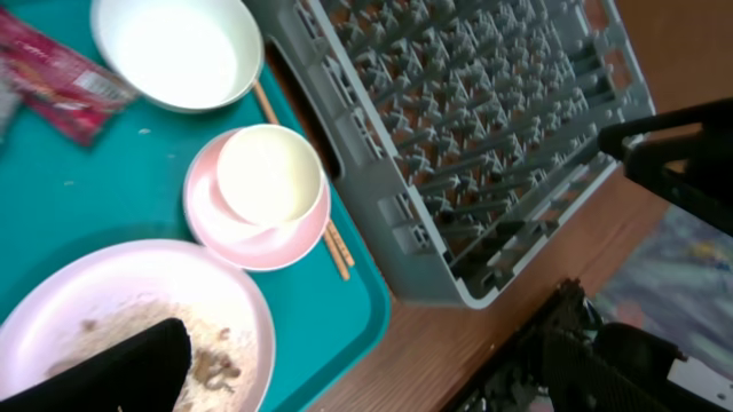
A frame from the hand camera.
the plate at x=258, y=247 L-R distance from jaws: Left by 9.3 centimetres.
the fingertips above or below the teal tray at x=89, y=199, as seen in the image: Below.
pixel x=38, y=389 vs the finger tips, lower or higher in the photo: Lower.
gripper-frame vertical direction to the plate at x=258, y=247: Down.
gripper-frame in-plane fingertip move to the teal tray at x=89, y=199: Left by 21.4 centimetres and down by 4.7 centimetres.
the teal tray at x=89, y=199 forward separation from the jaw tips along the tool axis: 18.6 centimetres.
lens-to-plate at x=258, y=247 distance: 31.5 centimetres.
